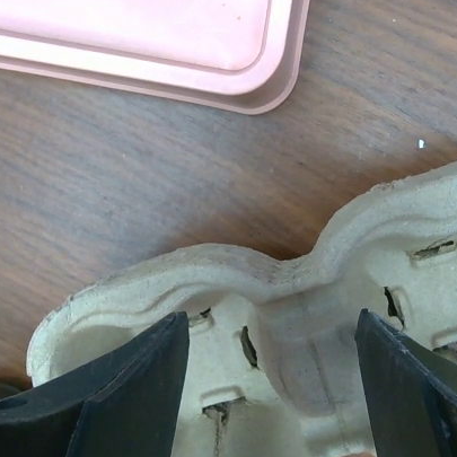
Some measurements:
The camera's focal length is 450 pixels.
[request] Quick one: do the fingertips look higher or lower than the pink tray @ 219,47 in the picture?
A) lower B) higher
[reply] A
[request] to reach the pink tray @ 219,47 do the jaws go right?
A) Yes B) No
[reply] B
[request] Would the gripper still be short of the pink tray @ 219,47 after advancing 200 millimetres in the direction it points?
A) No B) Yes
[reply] A
